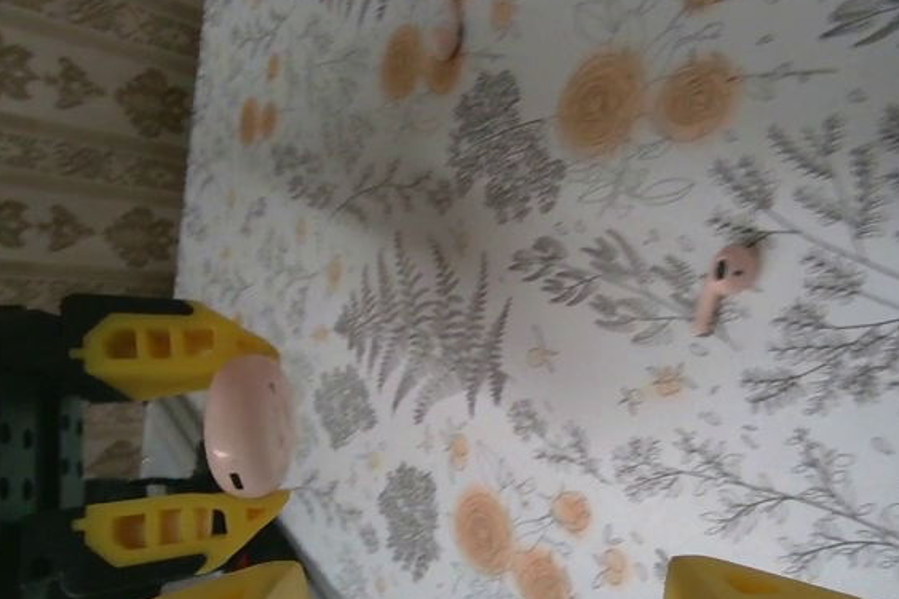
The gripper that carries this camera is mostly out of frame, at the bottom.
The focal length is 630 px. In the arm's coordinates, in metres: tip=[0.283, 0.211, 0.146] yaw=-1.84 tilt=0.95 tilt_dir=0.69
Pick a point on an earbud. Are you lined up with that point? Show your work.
Earbud: pixel (735, 265)
Spot straight below the gripper: (824, 480)
Error right in the picture ~ -0.018 m
Error up in the picture ~ 0.065 m
Picture right, in the arm's axes = (cos(yaw), sin(yaw)) = (cos(-1.84), sin(-1.84)) = (-0.266, -0.964)
Picture up, in the arm's axes = (-sin(yaw), cos(yaw)) = (0.964, -0.266)
Move = error right * picture right + error up * picture up = -0.018 * (-0.266, -0.964) + 0.065 * (0.964, -0.266) = (0.067, 0.000) m
Target = tip + move = (0.283, 0.211) + (0.067, 0.000) = (0.350, 0.211) m
Distance to move = sqrt(0.067**2 + 0.000**2) = 0.067 m
Lined up (within 0.02 m)? 0.067 >= 0.02, so no
